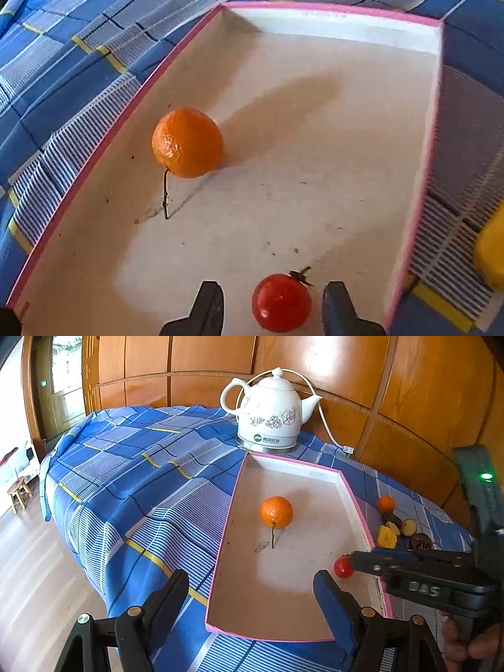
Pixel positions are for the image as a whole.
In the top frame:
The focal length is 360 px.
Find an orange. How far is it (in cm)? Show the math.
Pixel: (187, 142)
Endpoints: (155, 126), (198, 177)
Size in the image = √((198 − 155)² + (177 − 126)²) = 67 px
True size ≈ 3.8 cm
Depth = focal length × true size / size in the image = 360 × 3.8 / 67 = 20.4 cm
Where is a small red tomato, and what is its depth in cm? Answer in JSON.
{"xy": [281, 302], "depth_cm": 14.5}
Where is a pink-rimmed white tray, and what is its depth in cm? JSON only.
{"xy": [420, 196], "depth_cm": 15.2}
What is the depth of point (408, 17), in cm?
22.3
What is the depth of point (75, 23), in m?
0.44
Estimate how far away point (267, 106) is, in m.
0.24
